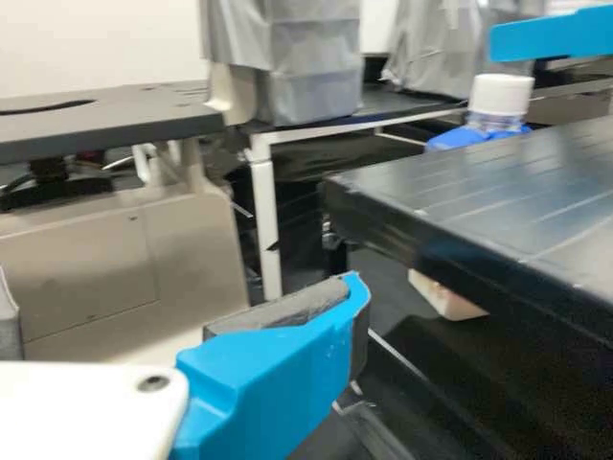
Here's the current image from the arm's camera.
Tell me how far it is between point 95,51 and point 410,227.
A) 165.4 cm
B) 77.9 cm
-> B
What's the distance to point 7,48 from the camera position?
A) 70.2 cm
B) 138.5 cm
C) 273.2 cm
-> A
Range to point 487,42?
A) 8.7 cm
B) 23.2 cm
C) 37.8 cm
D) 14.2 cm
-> C
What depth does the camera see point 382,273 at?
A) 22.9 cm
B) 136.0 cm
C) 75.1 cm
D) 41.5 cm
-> D
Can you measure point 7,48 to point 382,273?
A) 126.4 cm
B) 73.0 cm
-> B
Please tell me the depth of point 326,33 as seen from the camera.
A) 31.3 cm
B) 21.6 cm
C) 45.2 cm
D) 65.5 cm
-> A
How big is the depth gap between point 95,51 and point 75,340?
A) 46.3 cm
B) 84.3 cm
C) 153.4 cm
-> A
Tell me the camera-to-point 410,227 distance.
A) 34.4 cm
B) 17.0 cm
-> B
